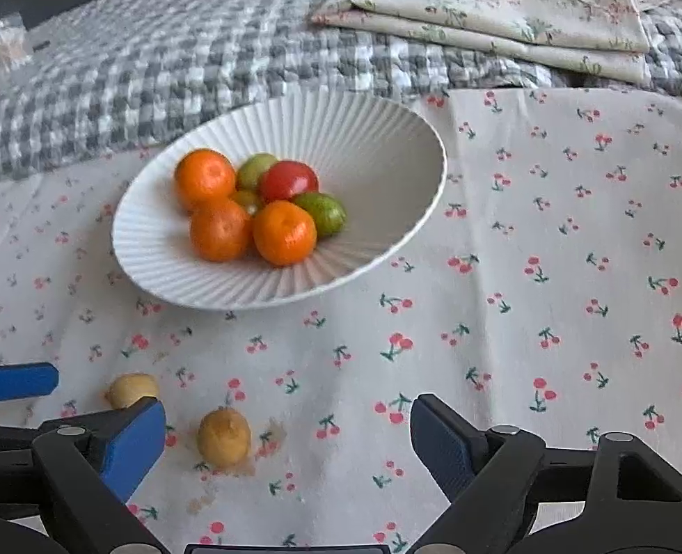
Measured from the camera, the white ribbed bowl @ (358, 113) is 365 millimeters away.
Between the spot at (19, 149) and the spot at (235, 167), the greater distance from the camera belongs to the spot at (19, 149).
From the white ribbed bowl @ (358, 113) to the spot at (19, 149) it is 368 millimeters.
